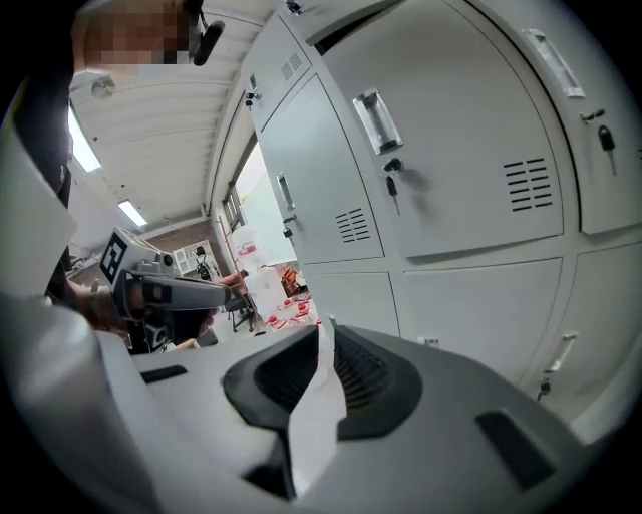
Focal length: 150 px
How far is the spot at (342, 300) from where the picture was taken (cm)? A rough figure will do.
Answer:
40 centimeters
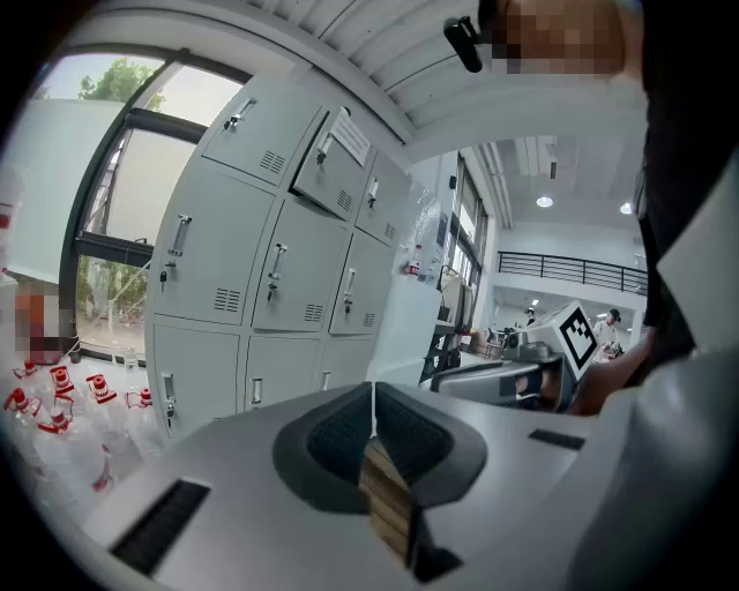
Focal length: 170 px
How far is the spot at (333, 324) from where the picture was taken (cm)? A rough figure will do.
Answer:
69 centimeters
